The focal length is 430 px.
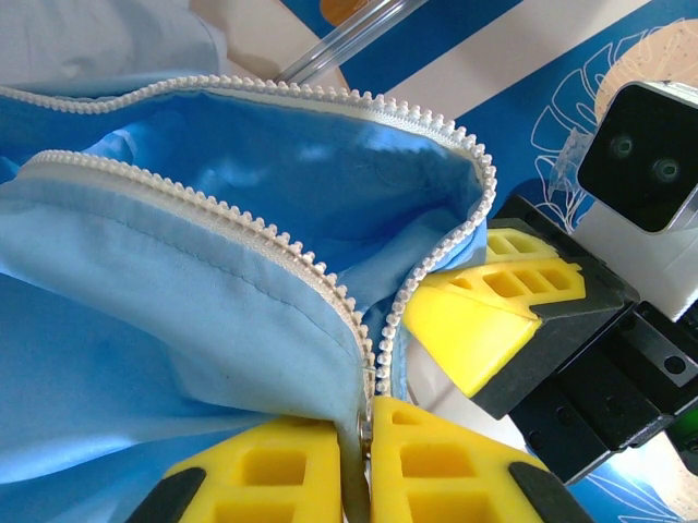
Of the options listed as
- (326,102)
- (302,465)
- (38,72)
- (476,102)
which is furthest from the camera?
(476,102)

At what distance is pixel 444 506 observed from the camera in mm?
58

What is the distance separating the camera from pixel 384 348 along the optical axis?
10.7cm

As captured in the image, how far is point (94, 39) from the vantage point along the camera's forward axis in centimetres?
34.2

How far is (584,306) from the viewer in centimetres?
12.9

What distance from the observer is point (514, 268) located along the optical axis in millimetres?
136

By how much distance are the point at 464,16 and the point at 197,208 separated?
0.781 metres

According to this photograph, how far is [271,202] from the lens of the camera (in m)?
0.137

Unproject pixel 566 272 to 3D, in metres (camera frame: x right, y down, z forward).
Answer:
(0.072, 0.004, 0.142)

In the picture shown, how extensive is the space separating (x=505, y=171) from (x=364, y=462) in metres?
0.699

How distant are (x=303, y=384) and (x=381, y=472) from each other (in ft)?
0.078

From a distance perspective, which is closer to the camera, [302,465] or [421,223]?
[302,465]

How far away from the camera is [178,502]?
0.182 feet

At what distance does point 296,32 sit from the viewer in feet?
2.398

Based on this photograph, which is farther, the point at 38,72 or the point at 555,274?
the point at 38,72

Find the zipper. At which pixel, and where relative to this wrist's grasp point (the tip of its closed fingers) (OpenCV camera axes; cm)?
(218,213), offset (-2.7, -4.4, -0.9)

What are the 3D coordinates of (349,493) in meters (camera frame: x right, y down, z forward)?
(0.000, 0.039, 0.072)

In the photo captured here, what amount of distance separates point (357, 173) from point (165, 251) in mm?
61
